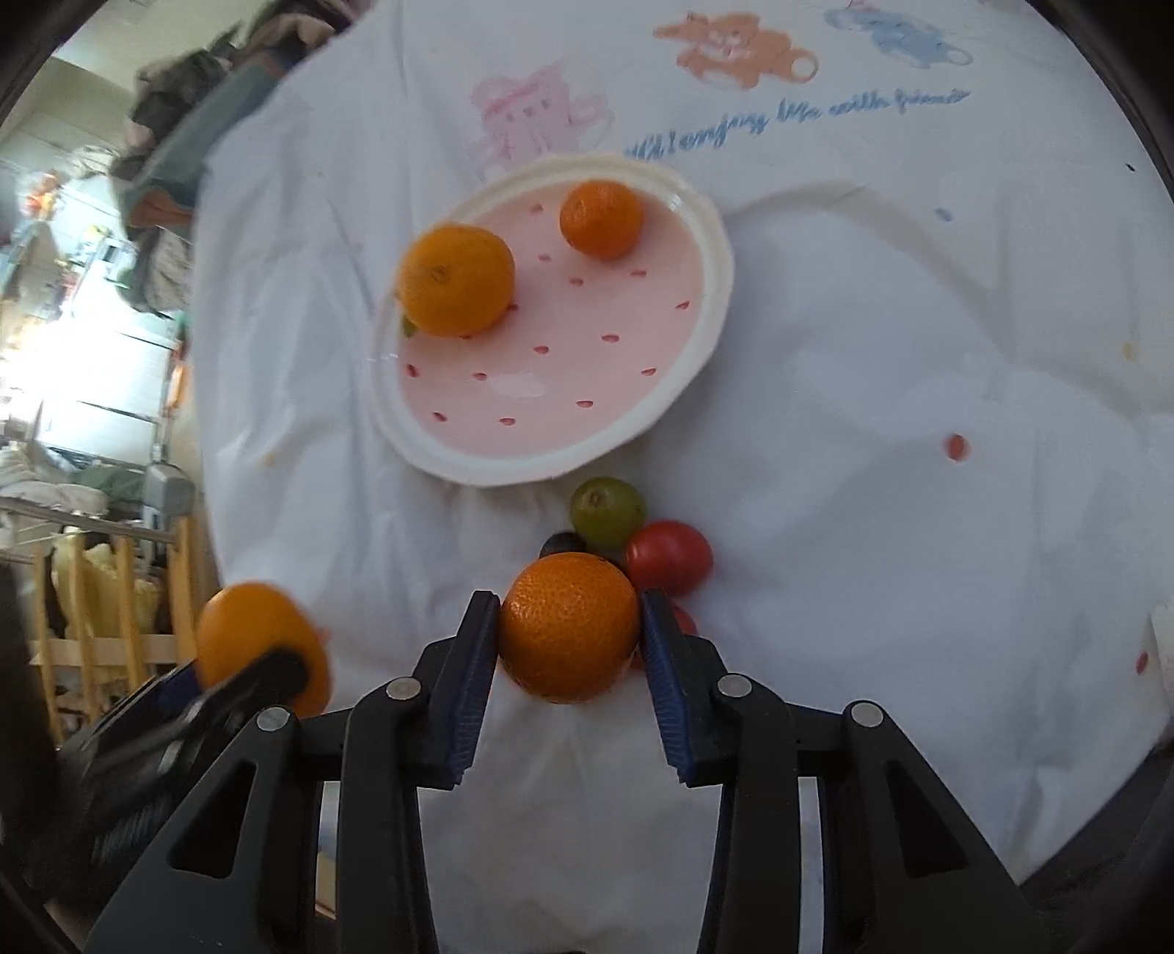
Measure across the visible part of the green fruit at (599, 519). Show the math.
Physical span ≈ 2.8 cm
Edge pixels: (584, 540), (627, 483)
Apparent span = √((627 - 584)² + (540 - 483)²) = 71 px
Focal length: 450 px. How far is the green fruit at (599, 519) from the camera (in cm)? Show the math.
Depth = focal length × physical span / apparent span = 450 × 2.8 / 71 = 17.7 cm
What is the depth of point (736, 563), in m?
0.17
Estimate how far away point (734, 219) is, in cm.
18.6
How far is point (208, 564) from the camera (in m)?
1.11
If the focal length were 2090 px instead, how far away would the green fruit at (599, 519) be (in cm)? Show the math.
Depth = focal length × physical span / apparent span = 2090 × 2.8 / 71 = 82.4 cm
